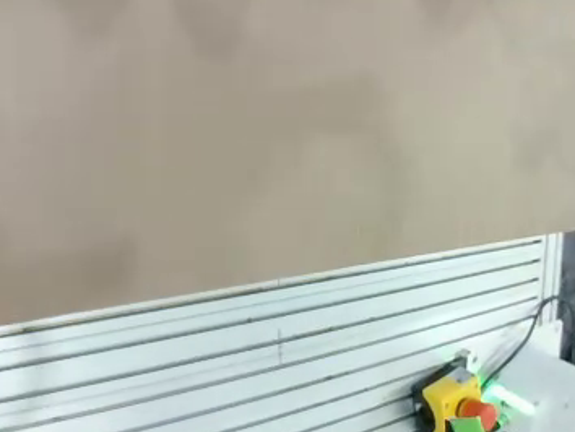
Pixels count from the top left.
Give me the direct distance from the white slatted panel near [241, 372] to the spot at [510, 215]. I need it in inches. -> 13.0
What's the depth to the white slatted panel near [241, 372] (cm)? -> 60.3
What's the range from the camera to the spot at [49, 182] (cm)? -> 35.1
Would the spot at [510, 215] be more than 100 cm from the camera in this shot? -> No.
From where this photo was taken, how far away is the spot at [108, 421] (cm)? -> 52.9
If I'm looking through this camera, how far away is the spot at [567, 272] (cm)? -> 224.3
